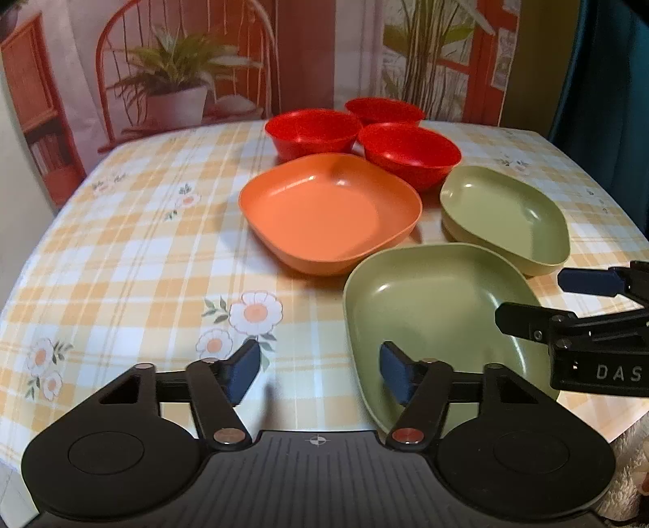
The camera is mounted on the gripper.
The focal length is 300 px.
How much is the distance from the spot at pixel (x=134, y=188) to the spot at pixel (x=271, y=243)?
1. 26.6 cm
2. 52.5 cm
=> 1.
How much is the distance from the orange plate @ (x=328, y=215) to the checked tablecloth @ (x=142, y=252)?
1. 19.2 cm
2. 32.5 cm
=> 1.
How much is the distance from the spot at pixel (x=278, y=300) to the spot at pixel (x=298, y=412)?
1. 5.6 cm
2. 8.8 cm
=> 2.
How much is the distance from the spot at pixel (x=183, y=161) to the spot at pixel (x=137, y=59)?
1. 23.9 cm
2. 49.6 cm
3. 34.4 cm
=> 3.
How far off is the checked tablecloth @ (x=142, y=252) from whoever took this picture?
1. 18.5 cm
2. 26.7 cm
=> 2.
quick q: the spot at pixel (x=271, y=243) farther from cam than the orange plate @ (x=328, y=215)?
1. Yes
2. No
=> 2.
